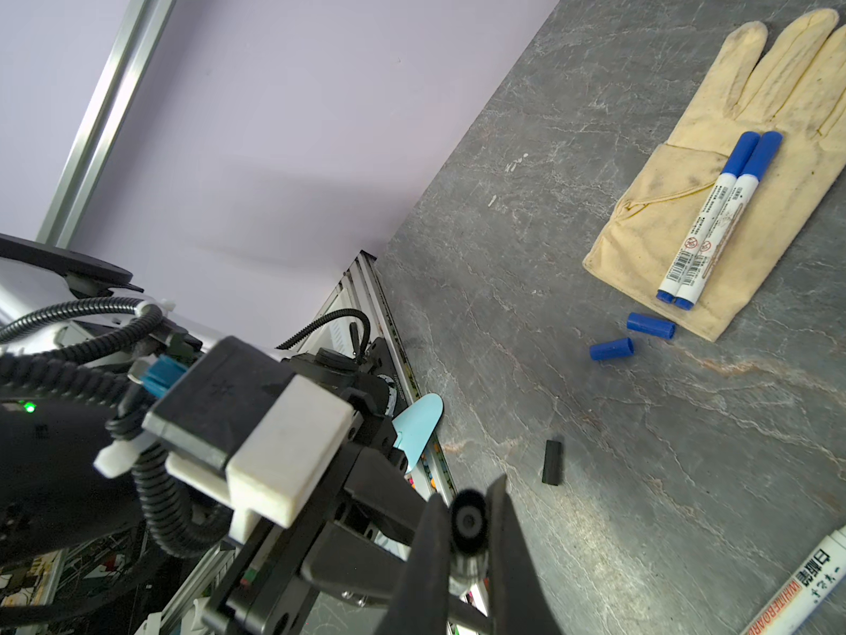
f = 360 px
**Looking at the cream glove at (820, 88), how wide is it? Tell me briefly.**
Around 134 mm across.

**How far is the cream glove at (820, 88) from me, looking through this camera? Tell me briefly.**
I'd estimate 261 mm.

